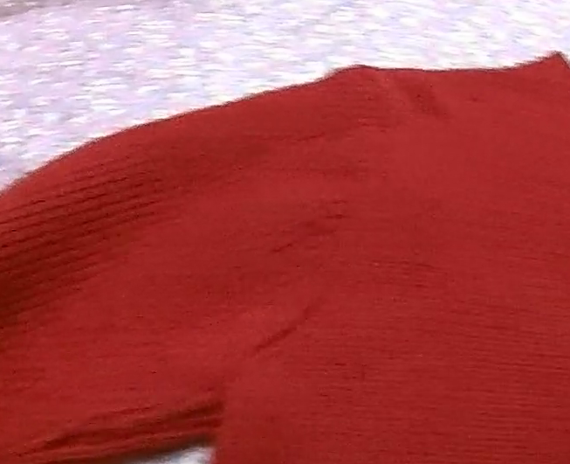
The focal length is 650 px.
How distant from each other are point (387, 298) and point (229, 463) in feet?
0.263

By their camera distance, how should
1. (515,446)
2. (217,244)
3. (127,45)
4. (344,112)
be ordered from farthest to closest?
(127,45) → (344,112) → (217,244) → (515,446)

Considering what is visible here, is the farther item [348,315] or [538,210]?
[538,210]

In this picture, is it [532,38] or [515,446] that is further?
[532,38]

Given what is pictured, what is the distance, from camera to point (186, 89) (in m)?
0.318

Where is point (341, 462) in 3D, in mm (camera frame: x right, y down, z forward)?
(17, 67, 183)

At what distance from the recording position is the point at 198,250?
0.778 feet

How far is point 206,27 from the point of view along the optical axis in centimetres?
36.3

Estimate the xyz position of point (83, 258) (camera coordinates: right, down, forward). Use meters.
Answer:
(-0.073, 0.008, 0.232)

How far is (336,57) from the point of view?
1.118 ft

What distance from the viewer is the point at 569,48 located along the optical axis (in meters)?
0.355

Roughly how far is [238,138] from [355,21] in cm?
14.3

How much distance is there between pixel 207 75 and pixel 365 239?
0.140 metres

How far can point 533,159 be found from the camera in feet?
0.881

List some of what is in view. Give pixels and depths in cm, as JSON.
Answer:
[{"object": "red cardigan", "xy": [444, 319], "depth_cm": 21.6}, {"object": "pink bedsheet", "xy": [182, 57], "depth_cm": 34.0}]

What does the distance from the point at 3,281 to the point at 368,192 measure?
13.9cm

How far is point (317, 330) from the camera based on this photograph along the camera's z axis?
0.213 m

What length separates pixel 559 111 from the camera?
290 millimetres
